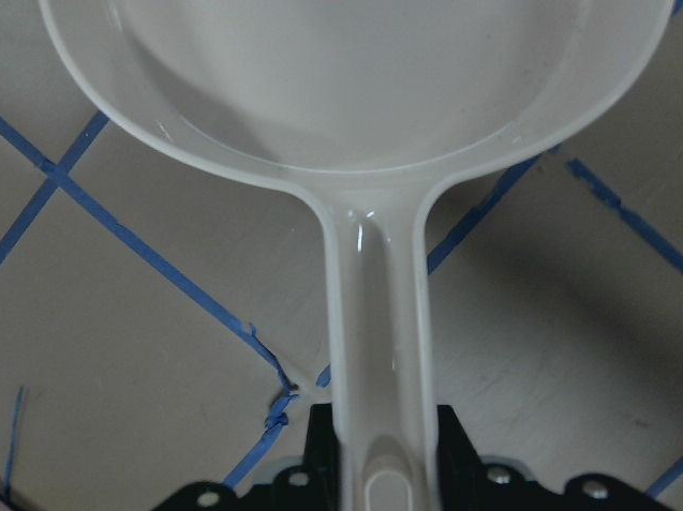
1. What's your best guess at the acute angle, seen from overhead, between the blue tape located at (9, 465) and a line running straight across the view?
About 78 degrees.
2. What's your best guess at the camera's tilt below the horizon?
About 82 degrees.
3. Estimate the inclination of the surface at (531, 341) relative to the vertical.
About 90 degrees.
